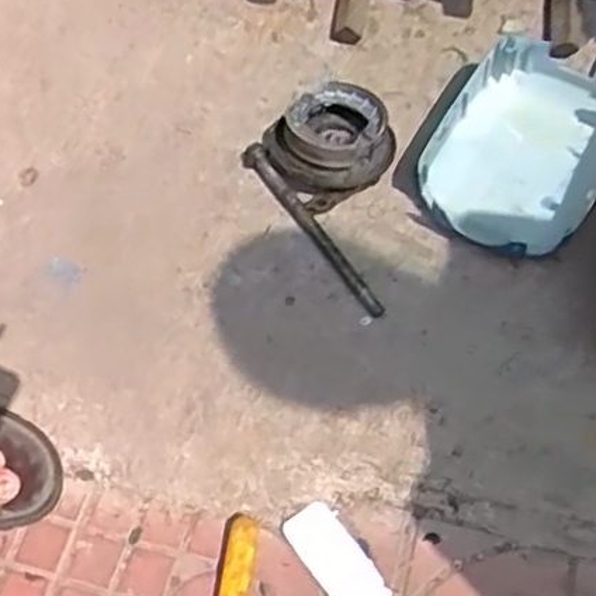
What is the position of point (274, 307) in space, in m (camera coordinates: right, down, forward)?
(-0.023, 0.009, 0.867)

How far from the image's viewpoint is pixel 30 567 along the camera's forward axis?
77.8 centimetres

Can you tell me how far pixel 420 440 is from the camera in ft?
2.621

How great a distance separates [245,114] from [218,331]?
265 millimetres

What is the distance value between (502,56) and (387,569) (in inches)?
22.46

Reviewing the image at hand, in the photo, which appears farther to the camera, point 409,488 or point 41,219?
point 41,219

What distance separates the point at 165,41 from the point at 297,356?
1.478ft

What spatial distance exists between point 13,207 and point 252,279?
27.8 cm

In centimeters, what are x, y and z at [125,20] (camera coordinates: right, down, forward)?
(-21.3, -34.3, 108.4)

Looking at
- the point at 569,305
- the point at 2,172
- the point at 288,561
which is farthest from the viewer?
the point at 2,172

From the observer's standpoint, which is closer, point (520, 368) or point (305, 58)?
point (520, 368)

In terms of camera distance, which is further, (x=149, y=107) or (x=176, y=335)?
(x=149, y=107)

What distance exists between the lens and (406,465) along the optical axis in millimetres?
798

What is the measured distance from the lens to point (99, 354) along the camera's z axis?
33.69 inches

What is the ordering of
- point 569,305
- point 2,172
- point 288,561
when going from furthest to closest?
point 2,172 → point 569,305 → point 288,561

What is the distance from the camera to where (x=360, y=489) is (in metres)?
0.803

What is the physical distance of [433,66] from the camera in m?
1.049

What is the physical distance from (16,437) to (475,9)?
0.739 meters

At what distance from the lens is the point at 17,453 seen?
79.6 cm

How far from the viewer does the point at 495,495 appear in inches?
30.90

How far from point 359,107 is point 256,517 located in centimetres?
44.2

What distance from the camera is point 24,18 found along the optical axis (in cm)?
110.3

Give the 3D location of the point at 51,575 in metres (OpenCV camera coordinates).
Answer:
(-0.225, 0.253, 0.776)
